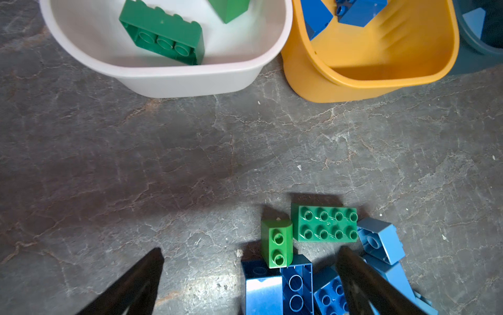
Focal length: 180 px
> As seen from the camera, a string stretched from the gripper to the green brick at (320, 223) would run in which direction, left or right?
right
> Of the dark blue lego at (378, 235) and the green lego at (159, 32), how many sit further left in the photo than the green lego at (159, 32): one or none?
none
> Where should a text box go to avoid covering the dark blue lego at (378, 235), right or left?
left
